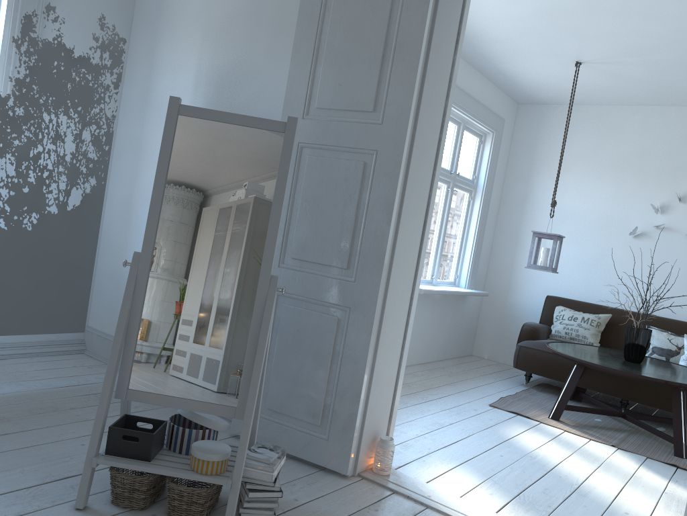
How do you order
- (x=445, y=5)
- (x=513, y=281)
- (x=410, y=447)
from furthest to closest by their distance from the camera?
1. (x=513, y=281)
2. (x=410, y=447)
3. (x=445, y=5)

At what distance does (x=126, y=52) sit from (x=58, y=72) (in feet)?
3.11

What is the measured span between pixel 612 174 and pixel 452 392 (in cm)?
290

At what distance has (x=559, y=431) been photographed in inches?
162

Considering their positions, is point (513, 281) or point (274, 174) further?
point (513, 281)

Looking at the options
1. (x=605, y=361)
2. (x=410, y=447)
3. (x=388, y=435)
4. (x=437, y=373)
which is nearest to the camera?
(x=388, y=435)

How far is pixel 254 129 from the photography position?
7.33ft

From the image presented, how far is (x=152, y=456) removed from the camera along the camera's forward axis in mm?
2140

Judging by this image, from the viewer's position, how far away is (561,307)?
5.82 meters

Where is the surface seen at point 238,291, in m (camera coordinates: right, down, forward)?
(-0.39, 0.08, 2.21)

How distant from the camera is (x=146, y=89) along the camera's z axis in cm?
384

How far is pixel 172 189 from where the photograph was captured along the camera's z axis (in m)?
2.23

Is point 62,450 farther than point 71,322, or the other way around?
point 71,322

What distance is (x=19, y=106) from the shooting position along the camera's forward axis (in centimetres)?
299

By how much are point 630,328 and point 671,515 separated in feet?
6.04

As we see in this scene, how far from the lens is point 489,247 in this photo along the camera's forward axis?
655 cm

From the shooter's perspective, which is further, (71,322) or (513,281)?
(513,281)

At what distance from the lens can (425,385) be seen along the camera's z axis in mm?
4821

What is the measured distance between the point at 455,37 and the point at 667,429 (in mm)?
3632

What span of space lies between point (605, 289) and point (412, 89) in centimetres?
414

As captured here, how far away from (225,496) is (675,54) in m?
4.36

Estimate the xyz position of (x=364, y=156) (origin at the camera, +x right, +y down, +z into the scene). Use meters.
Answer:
(0.10, -0.51, 2.70)

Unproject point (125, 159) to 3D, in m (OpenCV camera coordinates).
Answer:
(-1.45, -0.72, 3.94)
